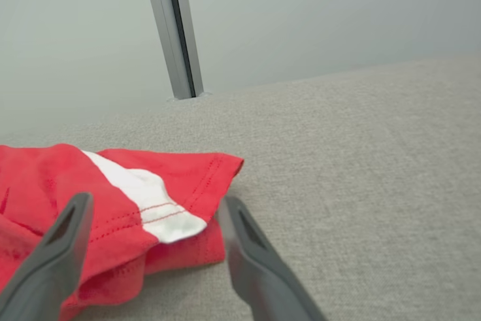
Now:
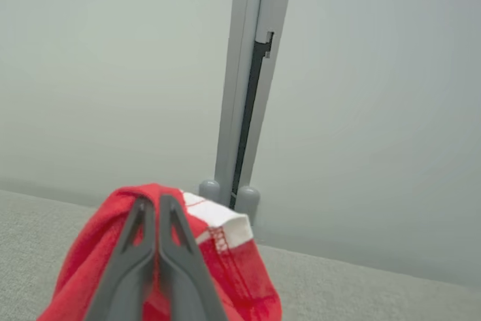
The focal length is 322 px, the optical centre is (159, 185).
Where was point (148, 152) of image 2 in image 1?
[113, 92]
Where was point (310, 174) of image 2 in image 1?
[248, 61]
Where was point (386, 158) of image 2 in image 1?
[301, 21]
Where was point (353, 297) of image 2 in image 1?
[269, 86]
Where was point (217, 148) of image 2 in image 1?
[167, 67]
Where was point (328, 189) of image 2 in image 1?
[267, 68]
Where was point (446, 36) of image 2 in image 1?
out of view
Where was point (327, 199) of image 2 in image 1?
[270, 78]
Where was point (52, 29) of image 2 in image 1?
[3, 10]
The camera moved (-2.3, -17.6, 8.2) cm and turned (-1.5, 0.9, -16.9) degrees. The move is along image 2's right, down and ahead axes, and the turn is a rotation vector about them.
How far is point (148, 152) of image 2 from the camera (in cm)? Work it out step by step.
In image 1: (113, 92)
Lens distortion: small
Corrected for the turn = (113, 92) rotated by (1.5, -0.9, 16.9) degrees = (138, 73)
Shift in y = 73 - 152 = -79 px
Pixels from centre = 73 - 185 = -112 px
Depth = (focal length * move down - pixels from centre * move ahead) / shift = (322 * (-17.6) - (-112) * 8.2) / (-79) = (-5667.2 - (-918.4)) / (-79) = -4748.8 / (-79) = 60.1 cm
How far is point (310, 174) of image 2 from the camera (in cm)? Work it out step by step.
In image 1: (248, 61)
Lens distortion: small
Corrected for the turn = (248, 61) rotated by (1.5, -0.9, 16.9) degrees = (277, 83)
Shift in y = 83 - 174 = -91 px
Pixels from centre = 83 - 185 = -102 px
Depth = (focal length * move down - pixels from centre * move ahead) / shift = (322 * (-17.6) - (-102) * 8.2) / (-91) = (-5667.2 - (-836.4)) / (-91) = -4830.8 / (-91) = 53.1 cm
